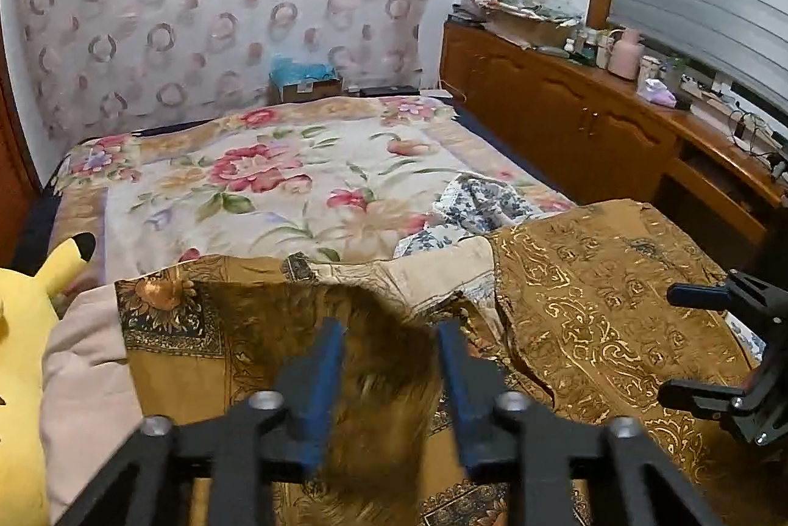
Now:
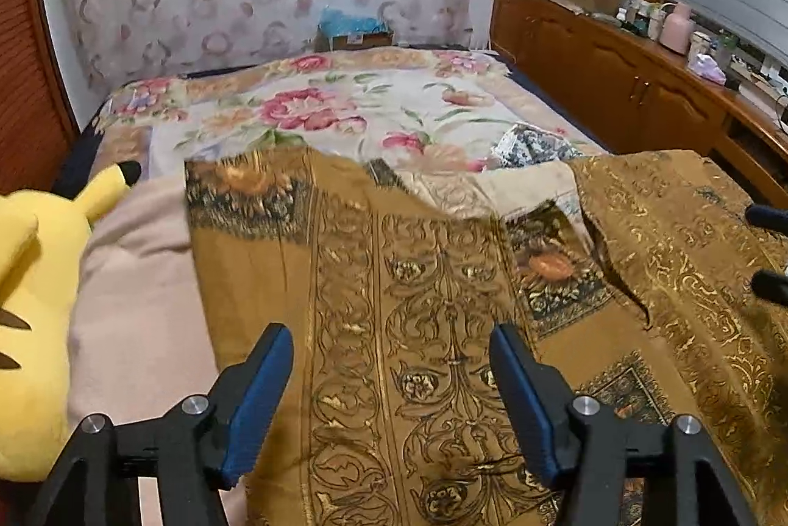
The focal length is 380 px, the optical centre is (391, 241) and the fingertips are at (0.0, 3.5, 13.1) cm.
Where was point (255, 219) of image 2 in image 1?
[174, 335]
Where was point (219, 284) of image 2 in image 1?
[150, 398]
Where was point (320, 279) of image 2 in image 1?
[234, 387]
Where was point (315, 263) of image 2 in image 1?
[229, 372]
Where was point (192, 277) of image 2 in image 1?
[132, 387]
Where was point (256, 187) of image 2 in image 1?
[171, 301]
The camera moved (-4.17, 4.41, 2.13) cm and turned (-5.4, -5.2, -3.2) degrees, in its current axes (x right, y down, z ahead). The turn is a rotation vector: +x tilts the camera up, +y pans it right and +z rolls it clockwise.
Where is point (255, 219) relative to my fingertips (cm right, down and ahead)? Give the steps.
Match in image 1: (174, 335)
Lens distortion: too large to triangulate
Depth by eye ≈ 19.9 cm
Right of the camera ≈ -7.4 cm
Down from the camera ≈ -1.2 cm
Offset = (right, down, depth) − fingertips = (-7.4, -1.2, 19.9) − (0.0, 3.5, 13.1) = (-7.4, -4.7, 6.8) cm
Between the fingers? no
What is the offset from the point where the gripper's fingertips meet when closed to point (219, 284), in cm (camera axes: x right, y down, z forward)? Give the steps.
Match in image 1: (150, 398)
Lens distortion: too large to triangulate
Depth by eye ≈ 17.7 cm
Right of the camera ≈ -8.7 cm
Down from the camera ≈ 2.2 cm
Offset = (right, down, depth) − fingertips = (-8.7, 2.2, 17.7) − (0.0, 3.5, 13.1) = (-8.7, -1.3, 4.6) cm
Between the fingers? no
